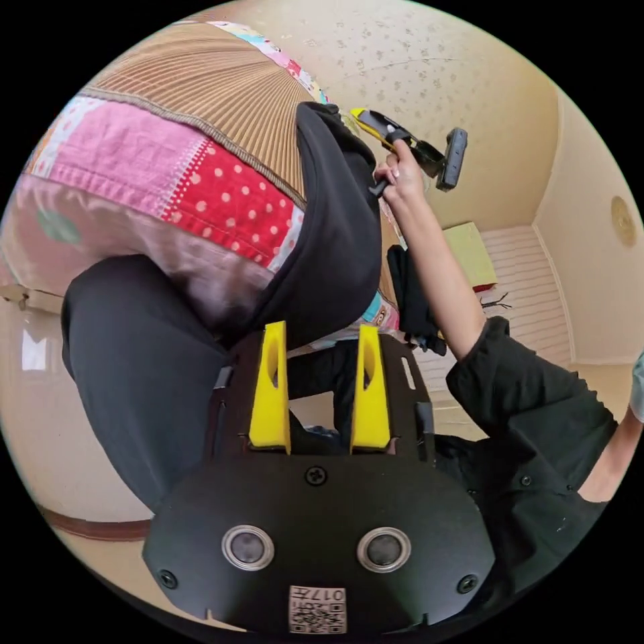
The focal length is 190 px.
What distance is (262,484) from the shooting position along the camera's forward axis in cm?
4.3

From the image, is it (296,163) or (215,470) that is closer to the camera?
(215,470)

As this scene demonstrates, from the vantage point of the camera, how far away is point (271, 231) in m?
0.23

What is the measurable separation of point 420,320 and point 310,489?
1.01 metres

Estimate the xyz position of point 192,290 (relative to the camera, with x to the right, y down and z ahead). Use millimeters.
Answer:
(-213, -62, 260)

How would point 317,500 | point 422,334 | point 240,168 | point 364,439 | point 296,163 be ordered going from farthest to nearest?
point 422,334 > point 296,163 > point 240,168 > point 364,439 > point 317,500

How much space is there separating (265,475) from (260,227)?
25.4 cm

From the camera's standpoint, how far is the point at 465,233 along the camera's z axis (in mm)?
2329

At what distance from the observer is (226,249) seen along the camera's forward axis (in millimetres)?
204

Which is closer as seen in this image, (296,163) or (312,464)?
(312,464)

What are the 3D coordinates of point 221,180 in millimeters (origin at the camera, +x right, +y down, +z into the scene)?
(-114, -164, 152)

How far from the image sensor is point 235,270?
244mm

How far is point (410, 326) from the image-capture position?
0.94 metres

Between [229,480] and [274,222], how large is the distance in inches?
10.66

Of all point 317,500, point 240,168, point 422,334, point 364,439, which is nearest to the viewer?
point 317,500

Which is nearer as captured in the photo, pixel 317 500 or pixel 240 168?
pixel 317 500

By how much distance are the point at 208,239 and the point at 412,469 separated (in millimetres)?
255

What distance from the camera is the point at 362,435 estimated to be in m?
0.06

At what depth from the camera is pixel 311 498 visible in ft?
0.13

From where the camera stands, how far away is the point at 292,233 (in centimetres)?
26.1

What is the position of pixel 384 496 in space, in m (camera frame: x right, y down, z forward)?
(0.017, 0.048, 0.040)

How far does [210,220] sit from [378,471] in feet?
0.81
